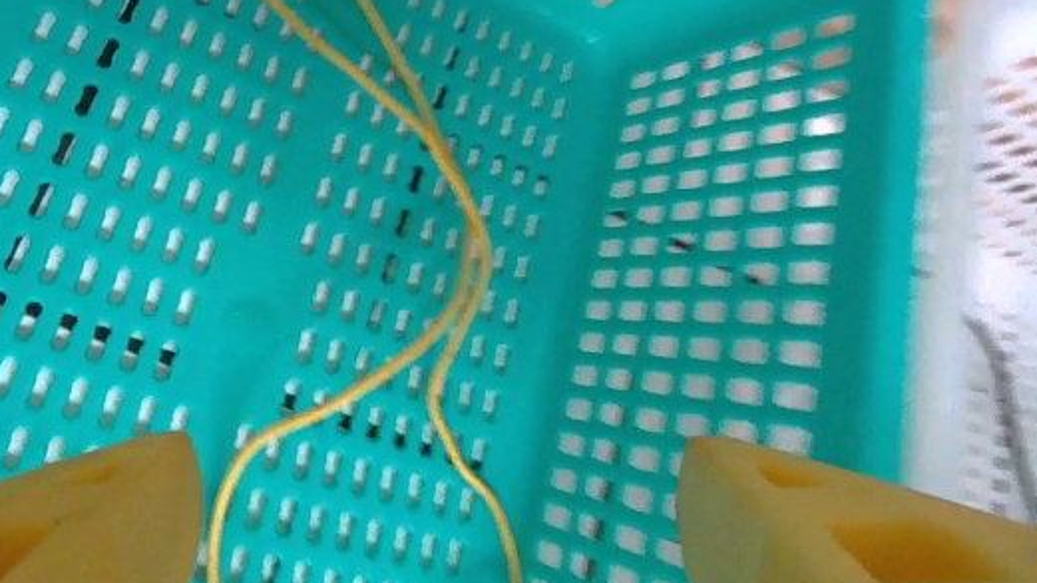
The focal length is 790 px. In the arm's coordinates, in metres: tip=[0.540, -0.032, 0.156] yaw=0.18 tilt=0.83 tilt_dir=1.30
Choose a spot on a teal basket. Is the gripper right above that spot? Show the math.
Teal basket: at (100, 213)
Spot straight below the gripper: (216, 432)
Error right in the picture: about -0.036 m
Error up in the picture: about 0.057 m
Picture right, in the arm's axes = (cos(yaw), sin(yaw)) = (cos(0.18), sin(0.18)) = (0.984, 0.179)
Picture up, in the arm's axes = (-sin(yaw), cos(yaw)) = (-0.179, 0.984)
Move = error right * picture right + error up * picture up = -0.036 * (0.984, 0.179) + 0.057 * (-0.179, 0.984) = (-0.046, 0.050) m
Target = tip + move = (0.540, -0.032) + (-0.046, 0.050) = (0.494, 0.018) m
Distance to move = sqrt((-0.046)^2 + 0.050^2) = 0.068 m
Lined up (within 0.02 m)? 0.068 >= 0.02, so no
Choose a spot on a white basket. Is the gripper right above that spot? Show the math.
White basket: at (990, 432)
Spot straight below the gripper: (216, 432)
Error right in the picture: about 0.327 m
Error up in the picture: about -0.004 m
Picture right, in the arm's axes = (cos(yaw), sin(yaw)) = (cos(0.18), sin(0.18)) = (0.984, 0.179)
Picture up, in the arm's axes = (-sin(yaw), cos(yaw)) = (-0.179, 0.984)
Move = error right * picture right + error up * picture up = 0.327 * (0.984, 0.179) + (-0.004) * (-0.179, 0.984) = (0.322, 0.055) m
Target = tip + move = (0.540, -0.032) + (0.322, 0.055) = (0.862, 0.023) m
Distance to move = sqrt(0.322^2 + 0.055^2) = 0.327 m
Lined up (within 0.02 m)? 0.327 >= 0.02, so no
